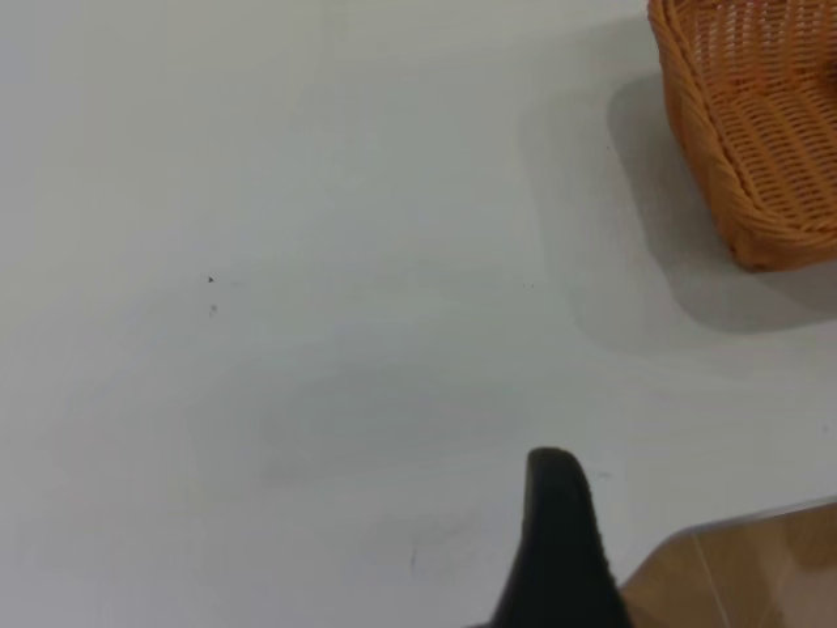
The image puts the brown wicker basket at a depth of 53.8 centimeters.
